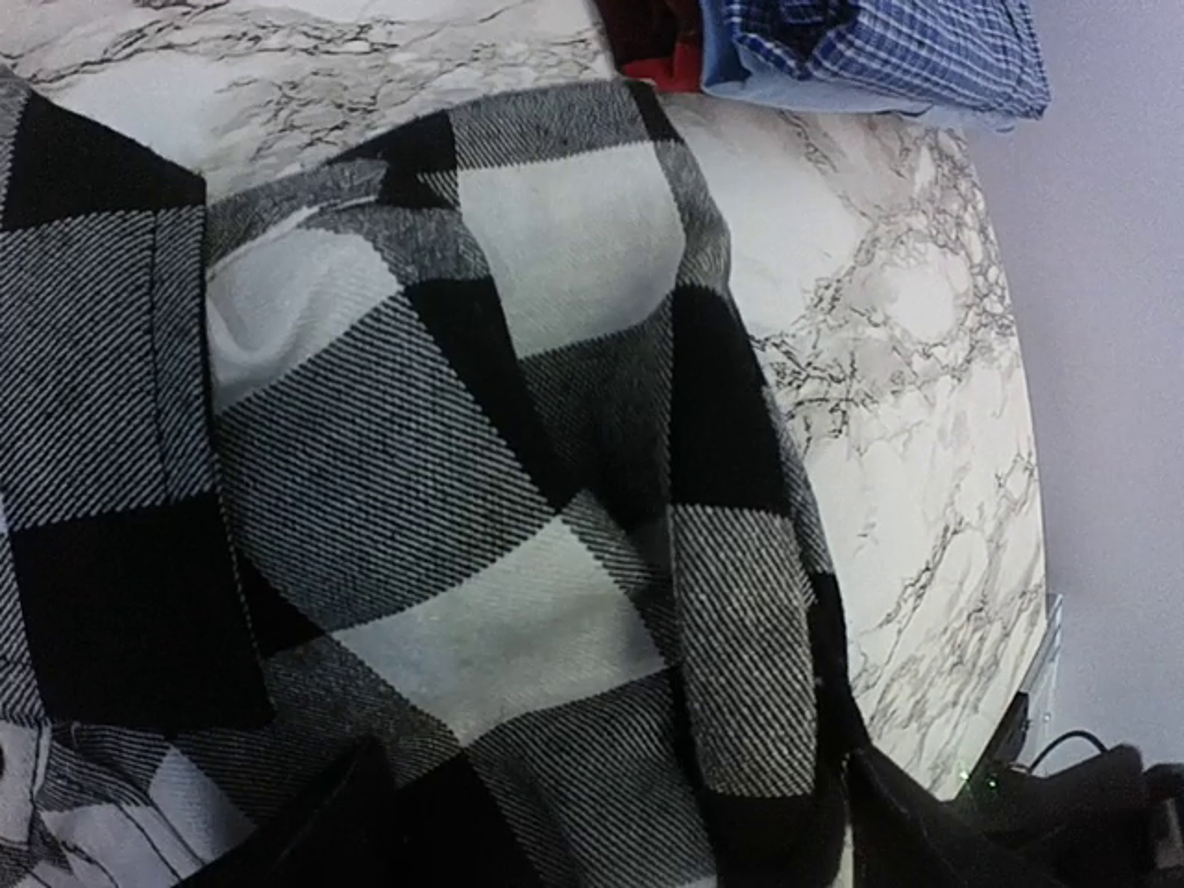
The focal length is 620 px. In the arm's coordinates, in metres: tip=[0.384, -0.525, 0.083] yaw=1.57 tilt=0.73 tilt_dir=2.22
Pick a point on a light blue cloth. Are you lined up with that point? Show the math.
Light blue cloth: pixel (737, 73)
Spot straight below the gripper: (609, 781)
Gap right in the image ≈ 0.066 m
Gap up in the image ≈ 0.159 m
Image right, in the arm's axes = (cos(yaw), sin(yaw)) = (cos(1.57), sin(1.57)) = (0.001, 1.000)
Image up, in the arm's axes = (-sin(yaw), cos(yaw)) = (-1.000, 0.001)
Move = gap right * image right + gap up * image up = 0.066 * (0.001, 1.000) + 0.159 * (-1.000, 0.001) = (-0.159, 0.066) m
New position = tip + move = (0.384, -0.525) + (-0.159, 0.066) = (0.225, -0.459) m
Length of the move = sqrt((-0.159)^2 + 0.066^2) = 0.172 m
Lined up (within 0.02 m)? 0.172 >= 0.02, so no
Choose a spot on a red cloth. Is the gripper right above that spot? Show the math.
Red cloth: pixel (655, 36)
Spot straight below the gripper: (609, 781)
Gap right in the image ≈ 0.058 m
Gap up in the image ≈ 0.182 m
Image right, in the arm's axes = (cos(yaw), sin(yaw)) = (cos(1.57), sin(1.57)) = (0.001, 1.000)
Image up, in the arm's axes = (-sin(yaw), cos(yaw)) = (-1.000, 0.001)
Move = gap right * image right + gap up * image up = 0.058 * (0.001, 1.000) + 0.182 * (-1.000, 0.001) = (-0.182, 0.058) m
New position = tip + move = (0.384, -0.525) + (-0.182, 0.058) = (0.202, -0.467) m
Length of the move = sqrt((-0.182)^2 + 0.058^2) = 0.191 m
Lined up (within 0.02 m)? 0.191 >= 0.02, so no
